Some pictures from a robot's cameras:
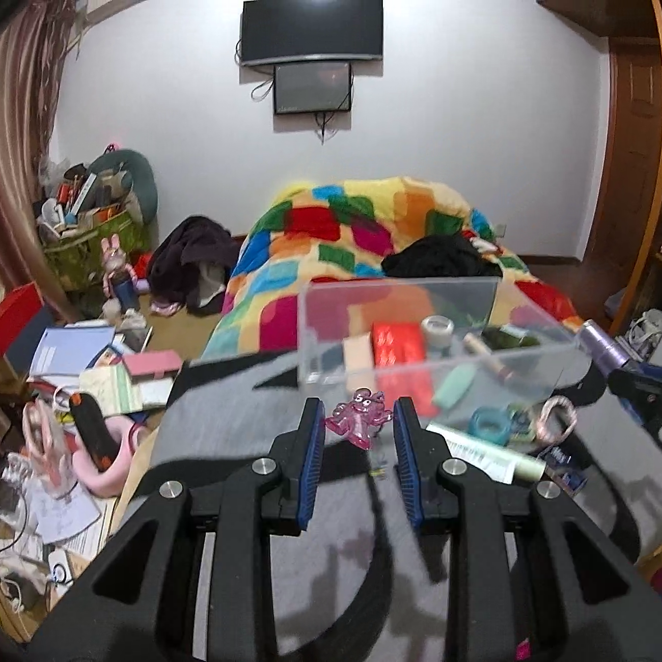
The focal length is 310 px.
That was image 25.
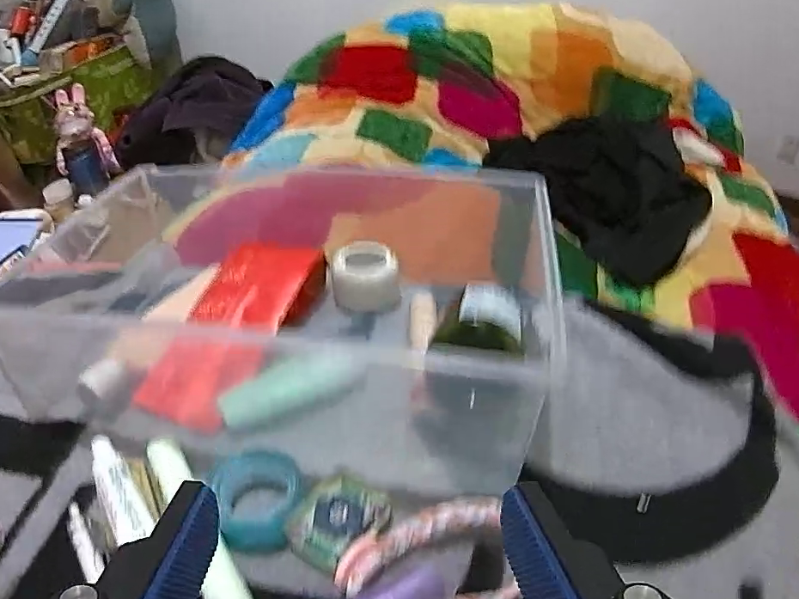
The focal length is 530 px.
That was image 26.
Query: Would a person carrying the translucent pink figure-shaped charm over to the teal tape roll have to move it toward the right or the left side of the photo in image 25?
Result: right
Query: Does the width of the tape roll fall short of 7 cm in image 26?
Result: yes
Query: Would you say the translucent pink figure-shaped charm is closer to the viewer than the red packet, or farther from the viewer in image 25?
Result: closer
